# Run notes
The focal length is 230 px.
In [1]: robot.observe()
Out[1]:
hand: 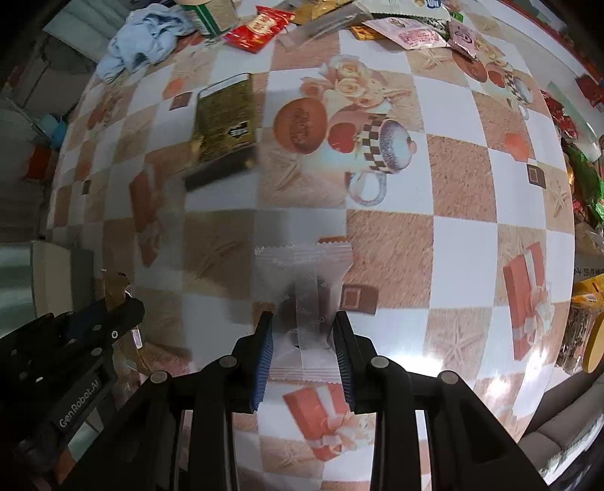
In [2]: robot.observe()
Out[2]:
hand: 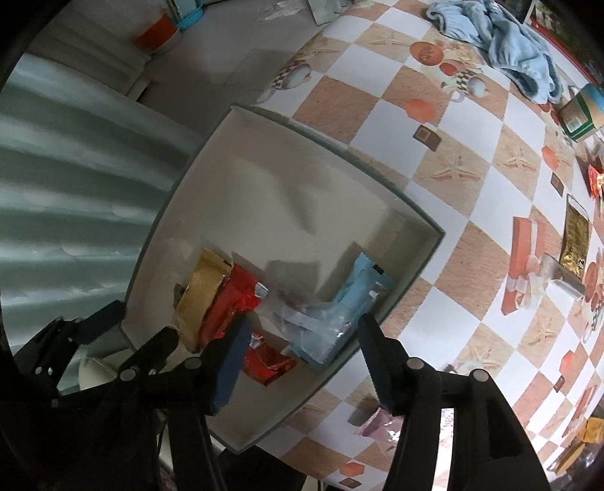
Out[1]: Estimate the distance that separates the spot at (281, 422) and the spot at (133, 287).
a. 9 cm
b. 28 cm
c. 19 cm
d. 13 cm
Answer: c. 19 cm
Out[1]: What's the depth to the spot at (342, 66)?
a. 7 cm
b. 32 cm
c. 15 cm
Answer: c. 15 cm
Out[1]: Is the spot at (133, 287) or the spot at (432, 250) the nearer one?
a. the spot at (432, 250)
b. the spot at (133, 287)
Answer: a. the spot at (432, 250)
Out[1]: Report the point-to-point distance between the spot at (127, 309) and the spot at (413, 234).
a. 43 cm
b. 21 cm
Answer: b. 21 cm
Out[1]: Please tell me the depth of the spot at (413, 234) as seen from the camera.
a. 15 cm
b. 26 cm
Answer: a. 15 cm
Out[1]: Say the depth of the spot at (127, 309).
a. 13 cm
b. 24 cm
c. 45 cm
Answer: a. 13 cm
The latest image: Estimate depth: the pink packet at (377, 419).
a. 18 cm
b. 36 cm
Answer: a. 18 cm
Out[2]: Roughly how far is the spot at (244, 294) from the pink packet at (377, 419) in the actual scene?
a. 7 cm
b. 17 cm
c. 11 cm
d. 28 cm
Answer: b. 17 cm
